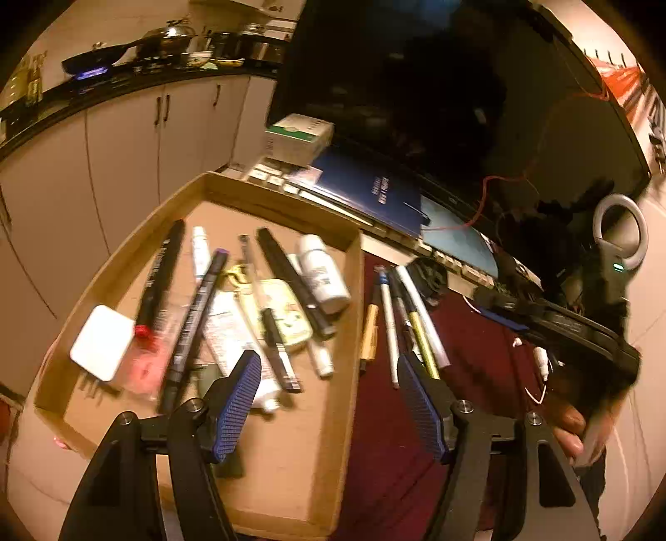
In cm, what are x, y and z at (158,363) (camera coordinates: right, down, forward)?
(-12.2, 5.8, 14.7)

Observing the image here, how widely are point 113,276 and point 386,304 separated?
268 mm

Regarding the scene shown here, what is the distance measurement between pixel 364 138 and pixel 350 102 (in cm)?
6.5

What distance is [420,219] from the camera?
0.35m

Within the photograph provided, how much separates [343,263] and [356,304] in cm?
8.9

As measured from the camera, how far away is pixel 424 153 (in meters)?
0.36

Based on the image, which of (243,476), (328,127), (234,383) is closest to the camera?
(234,383)

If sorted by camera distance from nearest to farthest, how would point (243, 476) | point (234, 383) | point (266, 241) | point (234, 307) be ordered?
point (234, 383) < point (243, 476) < point (234, 307) < point (266, 241)

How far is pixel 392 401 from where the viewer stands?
20.8 centimetres

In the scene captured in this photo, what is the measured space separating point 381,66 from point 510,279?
47.7 centimetres

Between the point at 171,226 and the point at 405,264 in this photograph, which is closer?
the point at 171,226

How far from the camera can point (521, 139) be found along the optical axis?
273 mm

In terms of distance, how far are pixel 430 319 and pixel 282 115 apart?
0.38 meters

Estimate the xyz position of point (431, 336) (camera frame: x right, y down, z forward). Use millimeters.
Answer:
(110, 57, 257)

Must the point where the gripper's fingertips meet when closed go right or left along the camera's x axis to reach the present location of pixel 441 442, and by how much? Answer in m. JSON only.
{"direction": "right", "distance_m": 0.034}

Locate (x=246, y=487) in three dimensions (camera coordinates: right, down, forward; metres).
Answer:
(-0.054, 0.134, 0.122)

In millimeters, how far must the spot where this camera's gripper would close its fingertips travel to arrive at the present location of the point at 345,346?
74

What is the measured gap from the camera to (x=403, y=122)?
1.091 ft

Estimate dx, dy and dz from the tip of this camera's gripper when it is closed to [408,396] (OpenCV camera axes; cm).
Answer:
(3.3, 1.2, -3.6)

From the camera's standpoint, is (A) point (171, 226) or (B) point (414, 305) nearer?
(A) point (171, 226)

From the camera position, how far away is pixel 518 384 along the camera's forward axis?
0.924ft

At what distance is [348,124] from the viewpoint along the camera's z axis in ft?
1.16

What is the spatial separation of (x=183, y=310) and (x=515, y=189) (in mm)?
506

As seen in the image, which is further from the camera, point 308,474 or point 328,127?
point 328,127

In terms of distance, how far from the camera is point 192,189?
0.24 m

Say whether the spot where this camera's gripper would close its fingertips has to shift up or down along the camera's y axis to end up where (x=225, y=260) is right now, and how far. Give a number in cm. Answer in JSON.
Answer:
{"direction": "up", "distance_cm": 5.4}

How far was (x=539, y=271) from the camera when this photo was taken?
0.44 m
